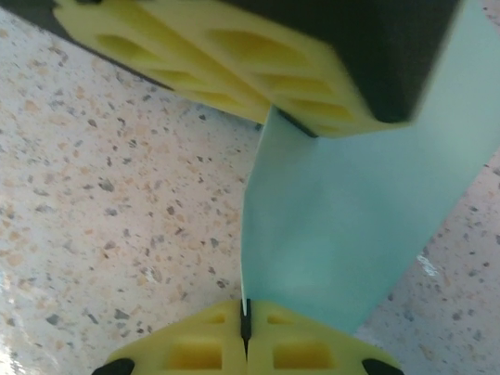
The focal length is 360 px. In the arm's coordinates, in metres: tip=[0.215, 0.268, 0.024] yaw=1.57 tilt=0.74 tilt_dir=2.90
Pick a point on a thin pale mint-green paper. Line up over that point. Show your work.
Thin pale mint-green paper: at (342, 212)
Going straight down, the gripper lands at: (234, 315)
Offset right in the picture ≈ 0.035 m
Offset up in the picture ≈ 0.032 m
Picture right, in the arm's axes = (cos(yaw), sin(yaw)) = (cos(1.57), sin(1.57)) = (0.001, 1.000)
Picture up, in the arm's axes = (-sin(yaw), cos(yaw)) = (-1.000, 0.001)
Move = offset right * picture right + offset up * picture up = 0.035 * (0.001, 1.000) + 0.032 * (-1.000, 0.001) = (-0.032, 0.035) m
Goal = tip + move = (0.215, 0.268) + (-0.032, 0.035) = (0.183, 0.303) m
Length of the move = sqrt((-0.032)^2 + 0.035^2) = 0.047 m
Lined up to begin with (within 0.02 m)? 0.047 >= 0.02, so no
